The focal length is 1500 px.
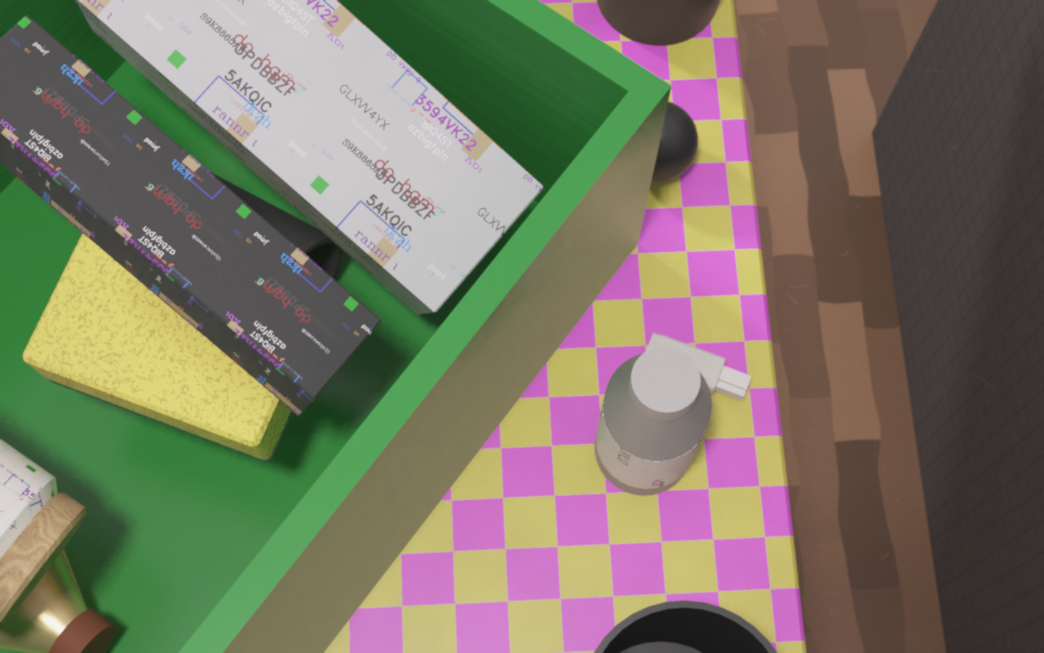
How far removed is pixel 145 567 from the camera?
0.726 m

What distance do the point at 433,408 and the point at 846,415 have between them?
0.922m

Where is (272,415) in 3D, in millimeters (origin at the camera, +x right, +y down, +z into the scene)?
(-108, 38, 646)

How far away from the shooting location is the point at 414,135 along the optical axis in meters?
0.657

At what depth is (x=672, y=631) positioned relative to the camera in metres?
0.684

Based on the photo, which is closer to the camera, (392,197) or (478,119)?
(392,197)

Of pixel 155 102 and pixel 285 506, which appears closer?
pixel 285 506

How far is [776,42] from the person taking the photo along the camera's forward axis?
1600 millimetres

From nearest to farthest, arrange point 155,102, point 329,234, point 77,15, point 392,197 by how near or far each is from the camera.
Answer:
point 392,197 < point 329,234 < point 77,15 < point 155,102

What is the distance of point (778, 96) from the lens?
5.175 feet

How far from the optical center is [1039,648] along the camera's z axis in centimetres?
114.5

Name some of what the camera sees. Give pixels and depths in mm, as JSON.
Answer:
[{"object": "bottle", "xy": [652, 421], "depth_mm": 658}]

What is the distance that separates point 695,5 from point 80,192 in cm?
35.4

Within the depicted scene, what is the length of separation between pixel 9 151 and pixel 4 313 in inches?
7.20

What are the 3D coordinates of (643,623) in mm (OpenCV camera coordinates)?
(52, 127, 644)

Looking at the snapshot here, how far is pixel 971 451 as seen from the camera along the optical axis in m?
1.285

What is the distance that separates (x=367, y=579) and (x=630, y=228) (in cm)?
21.4

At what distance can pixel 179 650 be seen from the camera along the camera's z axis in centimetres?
71.3
